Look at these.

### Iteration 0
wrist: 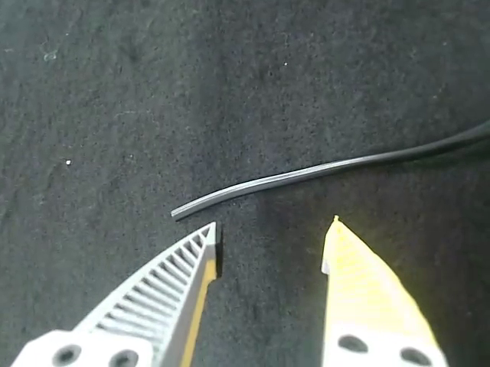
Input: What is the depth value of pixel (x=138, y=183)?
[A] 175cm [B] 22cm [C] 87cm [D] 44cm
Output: [B]
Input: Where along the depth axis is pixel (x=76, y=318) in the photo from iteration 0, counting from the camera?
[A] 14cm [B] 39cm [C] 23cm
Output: [C]

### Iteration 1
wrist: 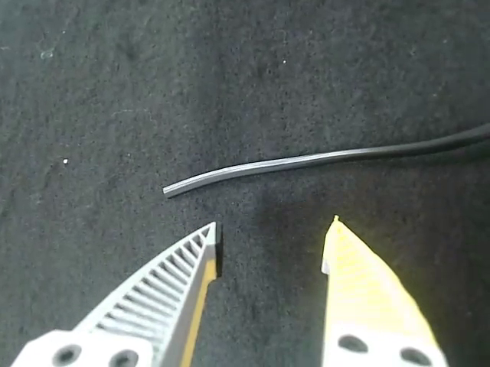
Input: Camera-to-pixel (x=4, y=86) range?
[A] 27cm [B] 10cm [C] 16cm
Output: [A]
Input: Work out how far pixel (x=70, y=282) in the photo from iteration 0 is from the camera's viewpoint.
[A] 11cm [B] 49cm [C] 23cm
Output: [C]
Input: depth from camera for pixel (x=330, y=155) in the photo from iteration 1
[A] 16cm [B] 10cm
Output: [A]
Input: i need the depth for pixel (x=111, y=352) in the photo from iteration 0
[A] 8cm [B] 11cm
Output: [A]
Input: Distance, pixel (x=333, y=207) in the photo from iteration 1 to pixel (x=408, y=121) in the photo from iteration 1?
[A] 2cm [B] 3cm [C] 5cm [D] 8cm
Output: [C]
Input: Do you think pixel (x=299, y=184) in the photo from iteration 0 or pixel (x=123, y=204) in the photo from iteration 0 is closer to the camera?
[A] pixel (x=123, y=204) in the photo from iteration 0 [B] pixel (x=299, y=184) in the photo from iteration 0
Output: [B]
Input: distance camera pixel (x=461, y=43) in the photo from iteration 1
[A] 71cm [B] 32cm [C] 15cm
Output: [C]
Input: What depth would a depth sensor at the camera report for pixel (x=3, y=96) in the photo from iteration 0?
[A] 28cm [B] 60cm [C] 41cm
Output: [A]
